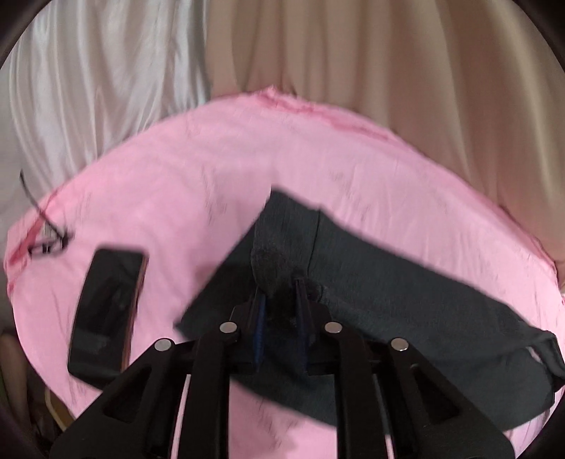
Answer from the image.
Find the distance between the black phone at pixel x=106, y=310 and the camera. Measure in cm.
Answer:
15.2 cm
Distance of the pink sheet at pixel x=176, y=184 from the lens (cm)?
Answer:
28.1 cm
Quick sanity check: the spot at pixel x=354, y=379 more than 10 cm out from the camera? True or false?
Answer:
false
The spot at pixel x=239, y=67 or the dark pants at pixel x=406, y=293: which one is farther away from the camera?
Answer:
the spot at pixel x=239, y=67
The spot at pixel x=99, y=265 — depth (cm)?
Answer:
17.8 cm
